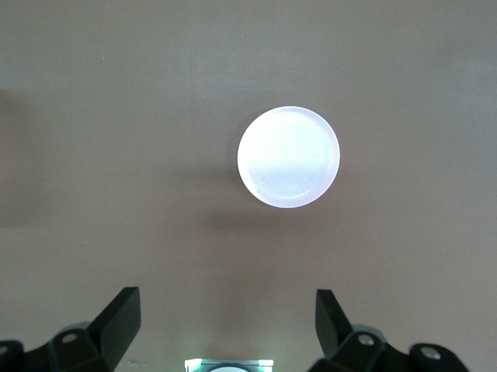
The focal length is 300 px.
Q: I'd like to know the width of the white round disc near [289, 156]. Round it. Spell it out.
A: nineteen centimetres
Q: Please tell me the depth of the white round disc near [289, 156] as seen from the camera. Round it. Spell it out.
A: fifty-six centimetres
